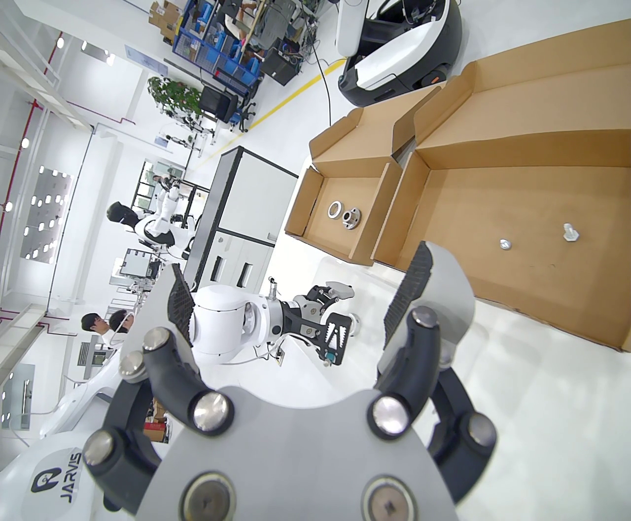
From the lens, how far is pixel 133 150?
206.82 inches

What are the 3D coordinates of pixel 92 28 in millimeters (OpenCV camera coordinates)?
(-3209, -3462, 3214)

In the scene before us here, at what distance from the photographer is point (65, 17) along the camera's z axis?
2.935m

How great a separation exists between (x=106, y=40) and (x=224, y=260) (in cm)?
510.6

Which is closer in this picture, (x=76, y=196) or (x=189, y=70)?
(x=189, y=70)

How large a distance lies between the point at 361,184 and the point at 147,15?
5420 millimetres

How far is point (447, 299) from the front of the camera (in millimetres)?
76

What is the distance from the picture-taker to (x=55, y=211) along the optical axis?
467.3cm

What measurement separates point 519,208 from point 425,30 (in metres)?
1.316

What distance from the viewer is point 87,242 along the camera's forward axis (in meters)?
5.028

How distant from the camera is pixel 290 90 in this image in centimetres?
311.9

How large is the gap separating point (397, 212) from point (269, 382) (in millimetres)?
628

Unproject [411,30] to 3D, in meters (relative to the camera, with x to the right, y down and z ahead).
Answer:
(0.568, -1.159, 1.130)

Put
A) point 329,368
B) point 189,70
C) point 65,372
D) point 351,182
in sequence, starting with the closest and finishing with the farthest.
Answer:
point 329,368 < point 351,182 < point 189,70 < point 65,372

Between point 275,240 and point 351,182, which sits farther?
point 275,240

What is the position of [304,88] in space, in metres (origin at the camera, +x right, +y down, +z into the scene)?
(0.019, -1.991, 2.769)

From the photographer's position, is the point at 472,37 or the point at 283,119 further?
the point at 283,119

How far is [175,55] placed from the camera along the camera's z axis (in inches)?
154.00

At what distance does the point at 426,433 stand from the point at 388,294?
22.7cm

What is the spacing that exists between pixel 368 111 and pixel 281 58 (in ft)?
10.080

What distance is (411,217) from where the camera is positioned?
0.450m

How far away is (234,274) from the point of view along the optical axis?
1107 millimetres

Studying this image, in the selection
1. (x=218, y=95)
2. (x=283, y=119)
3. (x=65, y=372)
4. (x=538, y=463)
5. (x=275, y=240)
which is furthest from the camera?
(x=65, y=372)
